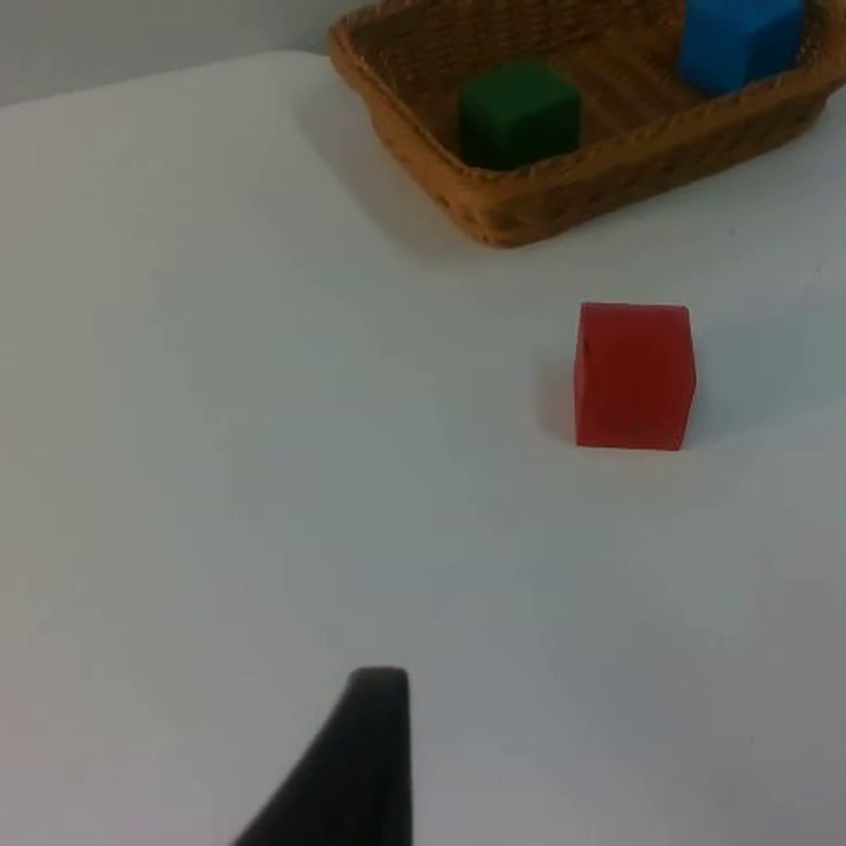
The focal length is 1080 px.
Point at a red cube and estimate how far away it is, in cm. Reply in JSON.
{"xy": [631, 378], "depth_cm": 47.3}
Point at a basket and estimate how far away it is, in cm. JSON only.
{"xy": [610, 184], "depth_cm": 59.0}
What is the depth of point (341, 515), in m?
0.484
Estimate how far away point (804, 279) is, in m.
0.585
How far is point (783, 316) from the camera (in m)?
0.567
